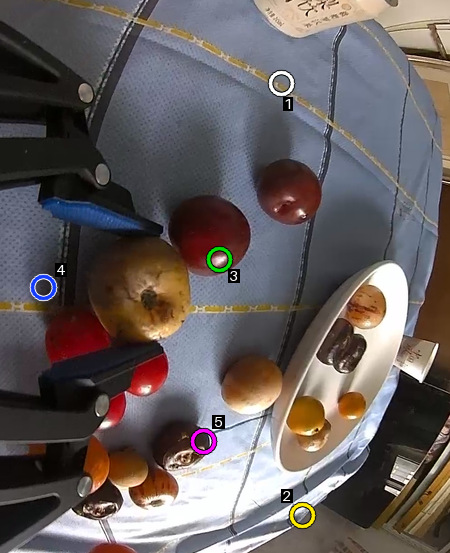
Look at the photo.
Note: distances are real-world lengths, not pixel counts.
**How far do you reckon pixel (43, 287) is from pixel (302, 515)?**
Taking depth into account, pixel (43, 287) and pixel (302, 515) are 64.8 centimeters apart.

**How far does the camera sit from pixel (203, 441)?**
The camera is separated from pixel (203, 441) by 17.1 centimeters.

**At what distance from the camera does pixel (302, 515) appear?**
The depth of pixel (302, 515) is 42.2 centimeters.

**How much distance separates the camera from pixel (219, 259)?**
As far as I can tell, pixel (219, 259) is 12.8 centimeters from the camera.

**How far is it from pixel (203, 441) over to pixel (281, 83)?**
Straight-line distance, pixel (203, 441) to pixel (281, 83): 25.7 centimeters.

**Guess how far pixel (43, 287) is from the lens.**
The depth of pixel (43, 287) is 11.1 centimeters.

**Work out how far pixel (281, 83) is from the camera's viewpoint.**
Pixel (281, 83) is at a depth of 16.0 centimeters.

